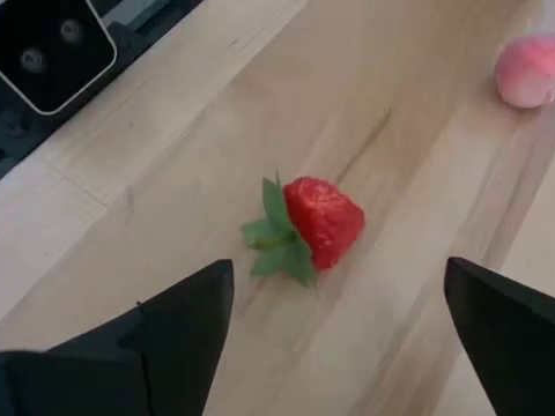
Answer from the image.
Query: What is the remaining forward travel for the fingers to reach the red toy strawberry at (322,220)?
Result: 15 millimeters.
